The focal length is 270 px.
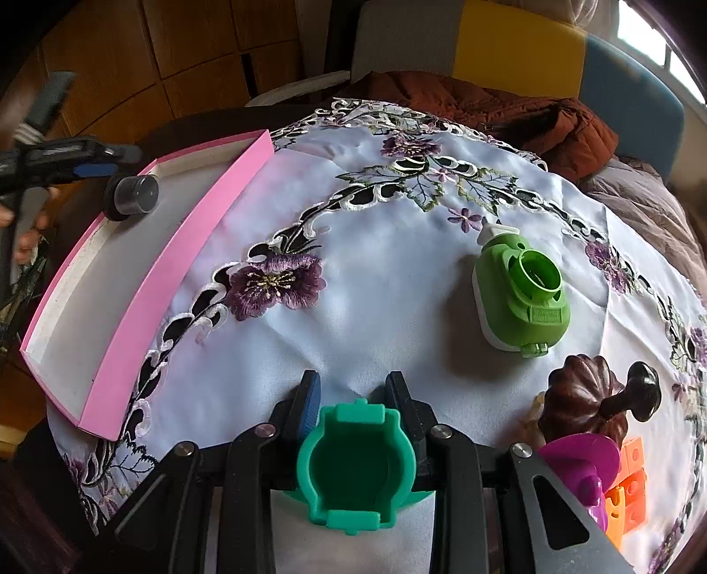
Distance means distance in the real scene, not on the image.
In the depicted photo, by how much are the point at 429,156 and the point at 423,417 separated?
0.809 feet

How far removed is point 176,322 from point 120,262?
0.12 meters

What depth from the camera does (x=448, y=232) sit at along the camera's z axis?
17.3 centimetres

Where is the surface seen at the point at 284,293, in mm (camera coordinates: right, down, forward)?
(-37, -9, 148)

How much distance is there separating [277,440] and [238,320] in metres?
0.08

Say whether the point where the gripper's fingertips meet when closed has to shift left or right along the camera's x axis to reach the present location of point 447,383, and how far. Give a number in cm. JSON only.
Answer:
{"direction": "right", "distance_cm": 4.5}

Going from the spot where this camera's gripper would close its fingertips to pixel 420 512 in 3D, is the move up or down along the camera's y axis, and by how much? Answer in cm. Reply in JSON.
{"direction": "down", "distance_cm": 5.0}

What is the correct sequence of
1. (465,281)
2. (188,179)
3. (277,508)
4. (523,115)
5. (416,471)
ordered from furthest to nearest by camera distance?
(523,115), (188,179), (465,281), (277,508), (416,471)

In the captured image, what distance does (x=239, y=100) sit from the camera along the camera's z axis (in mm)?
864

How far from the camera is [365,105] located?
300mm

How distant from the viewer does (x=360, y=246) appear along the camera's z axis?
16.5 centimetres

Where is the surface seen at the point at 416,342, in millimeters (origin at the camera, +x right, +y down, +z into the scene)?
(32, 17, 132)

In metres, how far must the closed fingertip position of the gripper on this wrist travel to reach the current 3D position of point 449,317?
0.06

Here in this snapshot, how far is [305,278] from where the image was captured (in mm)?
153

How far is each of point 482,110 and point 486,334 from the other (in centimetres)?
55.4

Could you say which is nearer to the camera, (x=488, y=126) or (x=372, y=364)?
(x=372, y=364)

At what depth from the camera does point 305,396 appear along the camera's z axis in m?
0.10

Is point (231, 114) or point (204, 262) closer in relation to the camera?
point (204, 262)

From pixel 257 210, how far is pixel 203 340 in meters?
0.12

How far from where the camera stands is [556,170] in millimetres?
339

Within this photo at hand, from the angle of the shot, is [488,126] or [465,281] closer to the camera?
[465,281]

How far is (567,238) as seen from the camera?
0.572ft

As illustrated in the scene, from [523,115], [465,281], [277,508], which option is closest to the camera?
[277,508]

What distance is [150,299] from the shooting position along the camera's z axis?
0.418 feet

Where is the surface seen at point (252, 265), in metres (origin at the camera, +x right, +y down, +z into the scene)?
(-0.063, -0.028, 0.163)

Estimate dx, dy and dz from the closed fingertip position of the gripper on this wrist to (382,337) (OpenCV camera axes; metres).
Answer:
(0.014, -0.022, 0.005)

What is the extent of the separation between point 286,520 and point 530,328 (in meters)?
0.14
